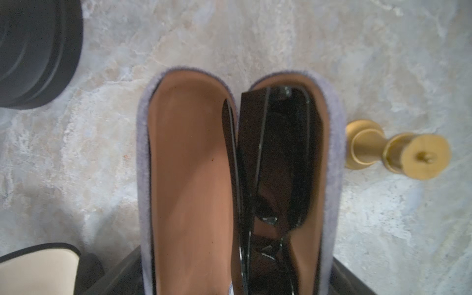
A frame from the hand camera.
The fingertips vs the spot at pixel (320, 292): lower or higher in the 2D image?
higher

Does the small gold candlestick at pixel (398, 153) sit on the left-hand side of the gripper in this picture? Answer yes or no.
no

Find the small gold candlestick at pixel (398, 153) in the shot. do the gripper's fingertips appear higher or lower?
lower

